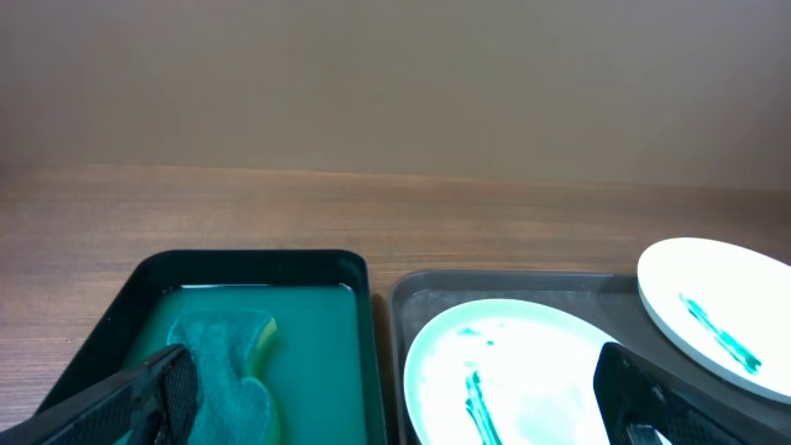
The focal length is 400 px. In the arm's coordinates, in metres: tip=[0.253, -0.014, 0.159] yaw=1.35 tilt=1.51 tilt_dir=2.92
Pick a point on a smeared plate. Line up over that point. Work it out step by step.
Smeared plate: pixel (532, 370)
Going straight down, the gripper lands: below the image
Gap right in the image: about 0.118 m
Gap up in the image: about 0.144 m
Image right, in the arm's axes = (cos(yaw), sin(yaw)) = (cos(1.35), sin(1.35)) = (0.219, 0.976)
Image up, in the arm's axes = (-sin(yaw), cos(yaw)) = (-0.976, 0.219)
Move = gap right * image right + gap up * image up = 0.118 * (0.219, 0.976) + 0.144 * (-0.976, 0.219) = (-0.115, 0.147) m
Target = tip + move = (0.253, -0.014) + (-0.115, 0.147) = (0.138, 0.133) m
Distance to move = sqrt((-0.115)^2 + 0.147^2) = 0.187 m
Lined up already (within 0.02 m)? 0.187 >= 0.02, so no
